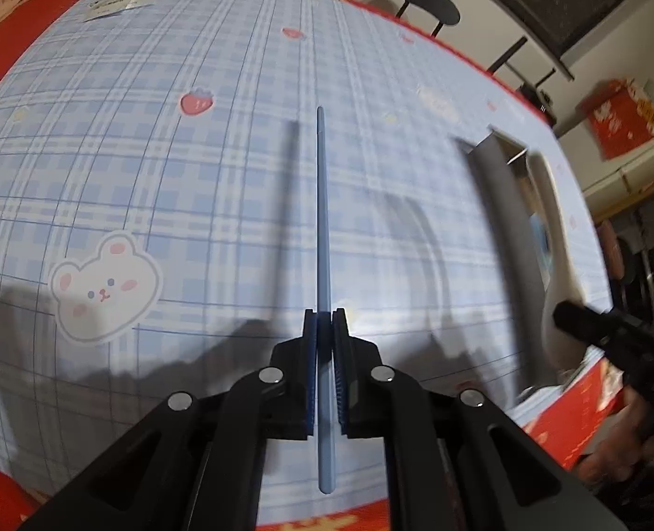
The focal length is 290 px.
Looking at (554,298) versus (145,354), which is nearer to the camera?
(145,354)

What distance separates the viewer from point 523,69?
1.051m

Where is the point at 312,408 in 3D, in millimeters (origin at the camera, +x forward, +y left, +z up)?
(75, 4, -41)

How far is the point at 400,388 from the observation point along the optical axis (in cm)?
7.4

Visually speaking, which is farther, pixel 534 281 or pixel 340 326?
pixel 534 281

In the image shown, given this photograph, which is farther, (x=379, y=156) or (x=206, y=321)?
(x=379, y=156)

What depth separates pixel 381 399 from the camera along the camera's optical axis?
0.246 feet

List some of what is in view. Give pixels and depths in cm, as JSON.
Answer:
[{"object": "blue chopstick", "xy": [322, 210], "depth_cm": 15.1}, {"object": "tablecloth", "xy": [134, 144], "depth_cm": 14.1}]

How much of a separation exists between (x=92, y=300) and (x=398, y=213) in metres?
0.205

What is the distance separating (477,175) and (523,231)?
0.082 m

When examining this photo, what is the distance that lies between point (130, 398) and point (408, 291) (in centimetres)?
17.8

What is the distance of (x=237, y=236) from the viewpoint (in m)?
0.154

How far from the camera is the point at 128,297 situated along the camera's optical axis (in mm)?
121

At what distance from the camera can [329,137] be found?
0.203 m

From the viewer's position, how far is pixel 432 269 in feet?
0.672

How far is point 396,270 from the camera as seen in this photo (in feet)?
0.624

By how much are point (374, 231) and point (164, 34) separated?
0.872ft

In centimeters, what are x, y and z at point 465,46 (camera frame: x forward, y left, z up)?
(99.8, -69.3, 106.2)
